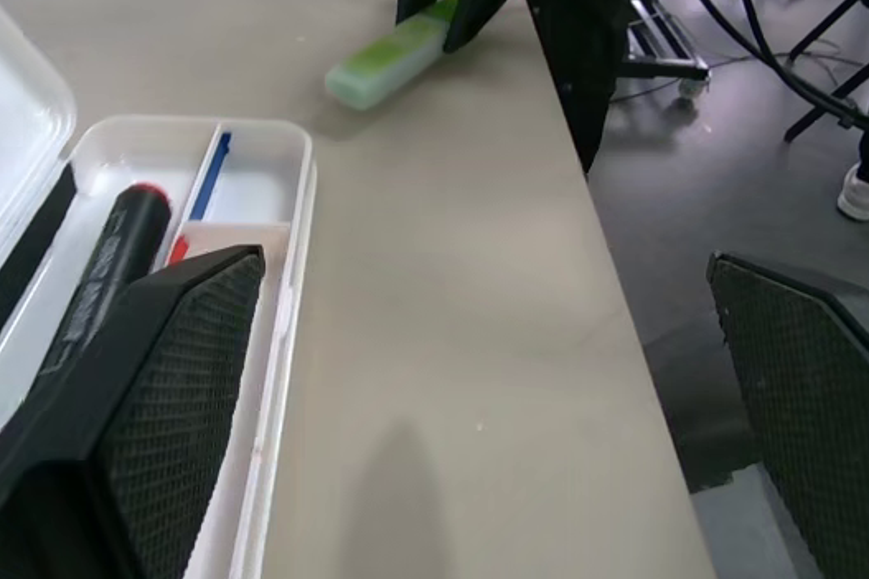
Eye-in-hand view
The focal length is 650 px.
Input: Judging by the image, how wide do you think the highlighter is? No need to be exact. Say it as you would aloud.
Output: twenty-six millimetres
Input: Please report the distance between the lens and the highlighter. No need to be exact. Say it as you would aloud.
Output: three hundred twenty-three millimetres
